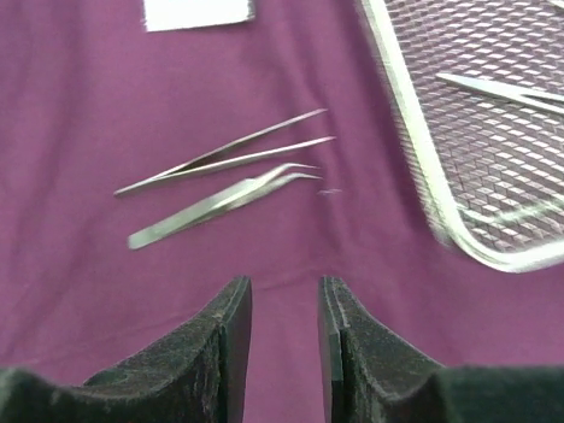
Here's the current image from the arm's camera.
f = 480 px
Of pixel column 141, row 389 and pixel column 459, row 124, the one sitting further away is pixel column 459, row 124.
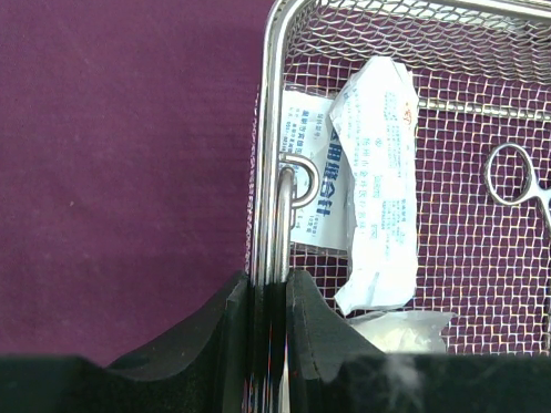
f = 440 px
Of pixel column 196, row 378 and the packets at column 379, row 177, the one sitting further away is the packets at column 379, row 177.
